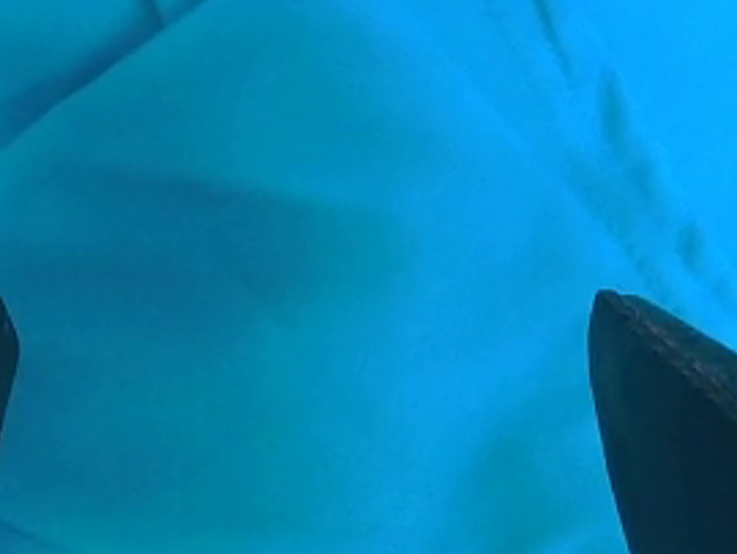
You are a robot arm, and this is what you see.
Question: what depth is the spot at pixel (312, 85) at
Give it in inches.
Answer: roughly 6.9 in

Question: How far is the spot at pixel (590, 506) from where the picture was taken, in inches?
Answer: roughly 8.5 in

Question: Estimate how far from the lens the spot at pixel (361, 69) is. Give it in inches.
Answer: roughly 7.0 in

